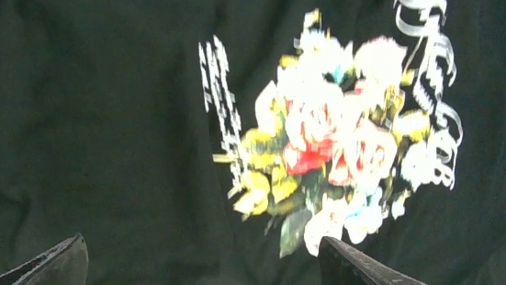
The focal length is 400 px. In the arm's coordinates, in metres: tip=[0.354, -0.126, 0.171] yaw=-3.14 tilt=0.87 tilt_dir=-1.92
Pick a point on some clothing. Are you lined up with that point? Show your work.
Clothing: at (87, 112)
Going straight down, the gripper lands at: (123, 205)
Gap right in the image ≈ -0.025 m
Gap up in the image ≈ 0.066 m
Image right, in the arm's axes = (cos(yaw), sin(yaw)) = (cos(-3.14), sin(-3.14)) = (-1.000, -0.002)
Image up, in the arm's axes = (-sin(yaw), cos(yaw)) = (0.002, -1.000)
Move = gap right × image right + gap up × image up = -0.025 × (-1.000, -0.002) + 0.066 × (0.002, -1.000) = (0.025, -0.066) m
New position = tip + move = (0.354, -0.126) + (0.025, -0.066) = (0.379, -0.192) m
Distance to move = √(0.025² + (-0.066)²) = 0.071 m
Lined up (within 0.02 m)? 0.071 ≥ 0.02, so no
